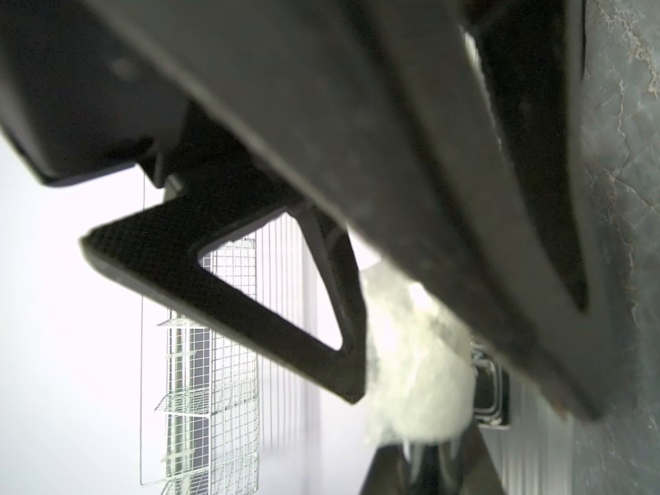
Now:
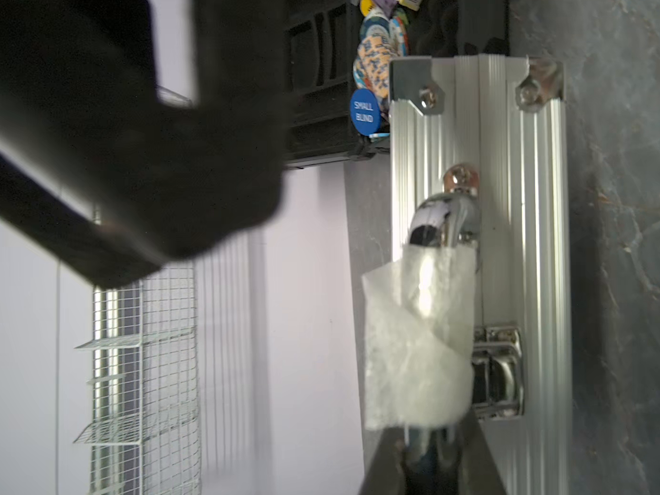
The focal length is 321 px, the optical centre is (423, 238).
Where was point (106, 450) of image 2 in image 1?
[179, 419]
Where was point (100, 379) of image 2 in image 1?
[175, 354]
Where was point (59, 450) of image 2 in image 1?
[142, 414]
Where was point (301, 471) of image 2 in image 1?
[347, 455]
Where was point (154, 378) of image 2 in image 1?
[220, 358]
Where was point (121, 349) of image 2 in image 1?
[193, 329]
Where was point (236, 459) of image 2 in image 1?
[289, 438]
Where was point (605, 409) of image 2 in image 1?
out of view
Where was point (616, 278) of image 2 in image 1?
out of view
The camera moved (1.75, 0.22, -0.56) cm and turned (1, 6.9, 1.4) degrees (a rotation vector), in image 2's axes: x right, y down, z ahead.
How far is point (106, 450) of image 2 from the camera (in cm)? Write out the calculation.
In image 1: (179, 419)
Lens distortion: small, but non-square pixels can throw off triangulation
Estimated depth ≈ 47.5 cm
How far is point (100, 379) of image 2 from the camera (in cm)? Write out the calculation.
In image 1: (175, 354)
Lens distortion: small, but non-square pixels can throw off triangulation
Estimated depth ≈ 48.1 cm
